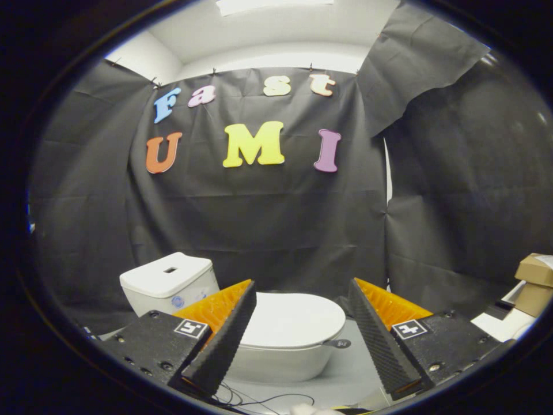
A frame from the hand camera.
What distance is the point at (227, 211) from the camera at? 102.3 cm
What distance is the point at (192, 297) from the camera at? 47.5 cm
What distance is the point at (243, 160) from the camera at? 99.4 cm
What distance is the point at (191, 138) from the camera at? 99.5 cm
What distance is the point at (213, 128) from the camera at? 98.7 cm
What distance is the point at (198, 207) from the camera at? 102.8 cm
